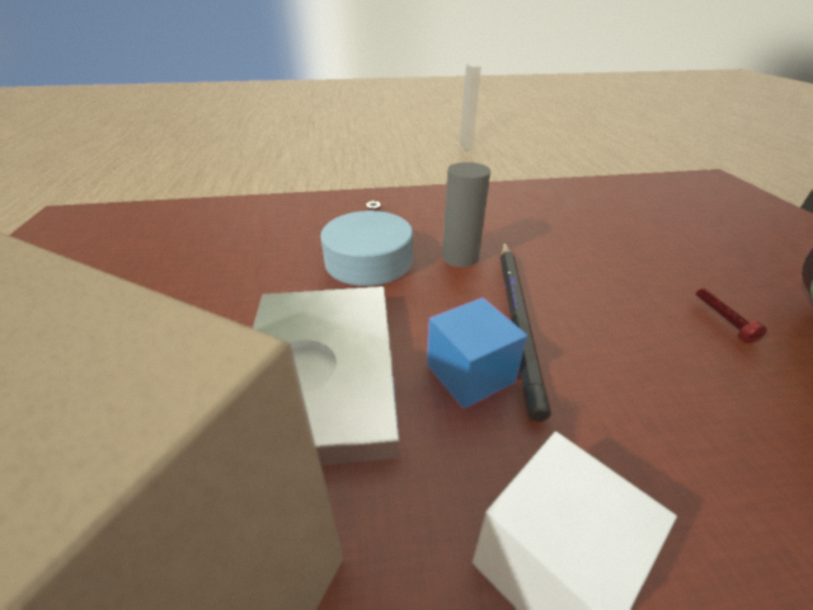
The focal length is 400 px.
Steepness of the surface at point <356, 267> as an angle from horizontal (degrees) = 90 degrees
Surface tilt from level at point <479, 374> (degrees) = 90 degrees
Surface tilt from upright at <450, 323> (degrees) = 90 degrees
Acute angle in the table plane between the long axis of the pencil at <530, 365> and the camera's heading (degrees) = 5 degrees
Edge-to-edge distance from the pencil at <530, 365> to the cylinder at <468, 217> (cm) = 1.3 cm
